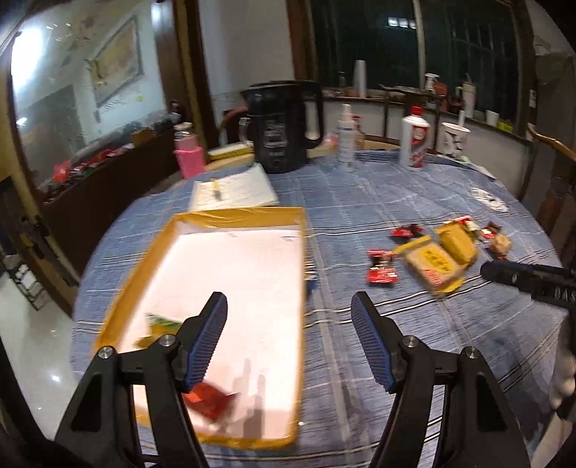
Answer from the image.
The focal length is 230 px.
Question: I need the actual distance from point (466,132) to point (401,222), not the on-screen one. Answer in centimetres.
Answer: Around 43.8 cm, point to point.

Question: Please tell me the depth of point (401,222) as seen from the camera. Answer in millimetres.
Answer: 361 mm, roughly.

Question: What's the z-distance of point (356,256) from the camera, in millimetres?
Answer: Its depth is about 308 mm.

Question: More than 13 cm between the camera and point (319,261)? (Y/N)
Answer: Y

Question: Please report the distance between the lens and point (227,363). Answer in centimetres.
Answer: Point (227,363) sits about 19.7 cm away.

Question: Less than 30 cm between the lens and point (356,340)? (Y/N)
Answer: Y

